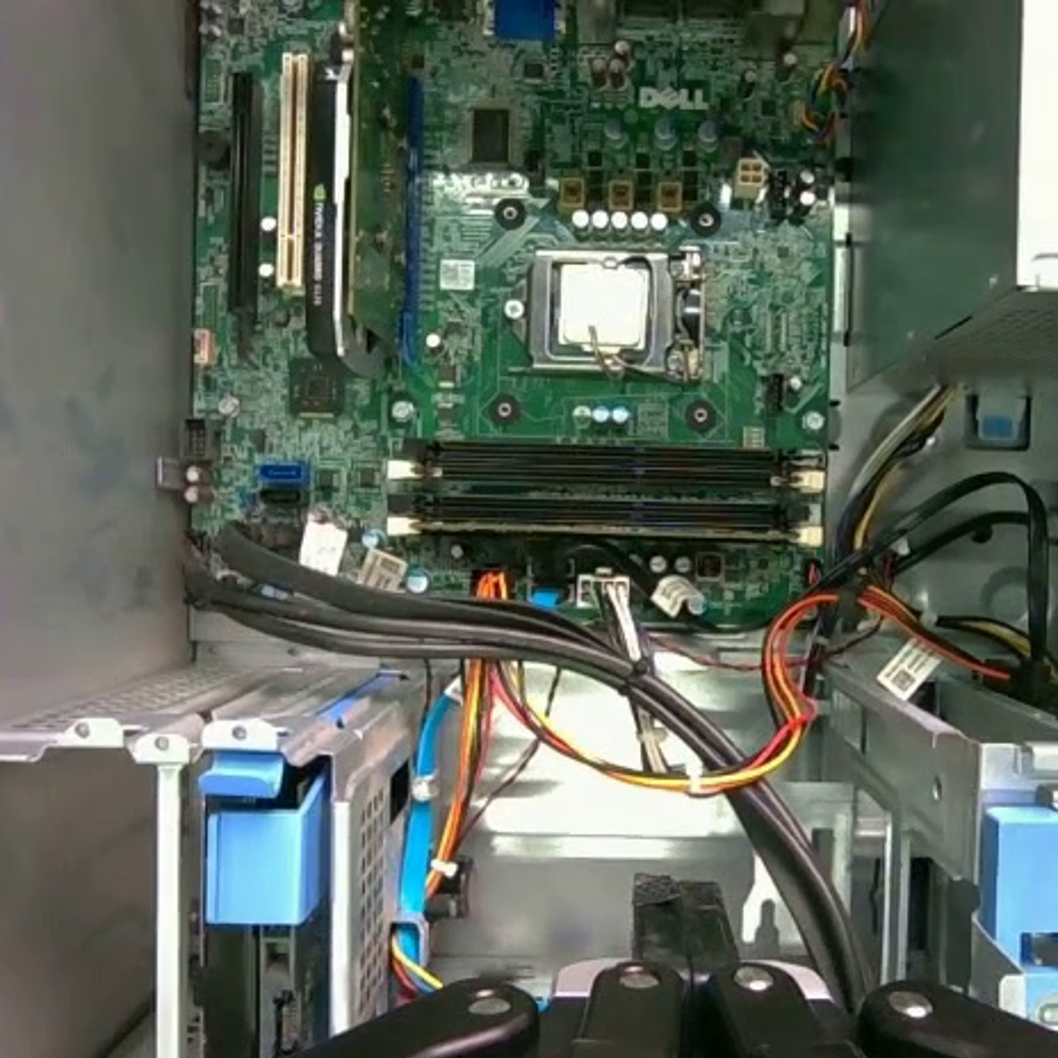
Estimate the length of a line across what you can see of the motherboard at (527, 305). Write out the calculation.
True size: about 24.4 cm
Edge pixels: (196, 295), (831, 315)
Apparent size = sqrt((831 - 196)^2 + (315 - 295)^2) = 635 px
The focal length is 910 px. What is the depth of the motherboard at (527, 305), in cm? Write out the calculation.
Depth = focal length * true size / apparent size = 910 * 24.4 / 635 = 35.0 cm
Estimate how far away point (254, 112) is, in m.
0.333
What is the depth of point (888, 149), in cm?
30.5
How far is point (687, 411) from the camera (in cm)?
34.6
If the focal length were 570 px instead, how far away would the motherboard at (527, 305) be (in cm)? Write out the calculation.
Depth = focal length * true size / apparent size = 570 * 24.4 / 635 = 21.9 cm
